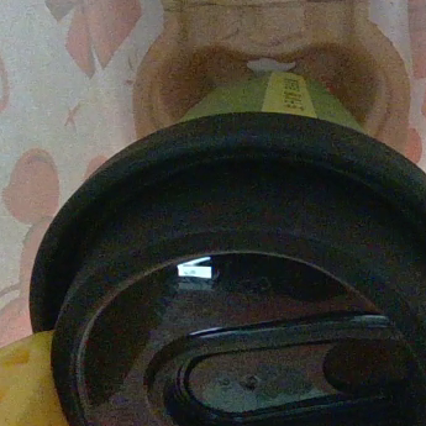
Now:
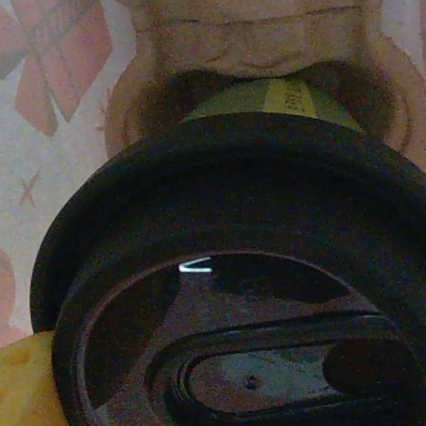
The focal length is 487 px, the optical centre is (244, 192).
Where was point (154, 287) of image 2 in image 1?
on the gripper
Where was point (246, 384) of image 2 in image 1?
moved
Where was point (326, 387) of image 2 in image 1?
moved
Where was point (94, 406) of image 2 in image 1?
on the gripper
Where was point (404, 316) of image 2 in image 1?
on the gripper
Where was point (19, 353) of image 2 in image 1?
on the gripper
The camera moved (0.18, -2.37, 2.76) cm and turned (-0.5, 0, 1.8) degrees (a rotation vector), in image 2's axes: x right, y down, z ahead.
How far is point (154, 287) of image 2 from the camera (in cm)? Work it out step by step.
Match in image 1: it moves with the camera, so can't triangulate
Depth ≈ 7.3 cm
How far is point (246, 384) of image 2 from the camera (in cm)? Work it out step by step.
Match in image 1: it moved, so can't triangulate
Depth ≈ 8.3 cm
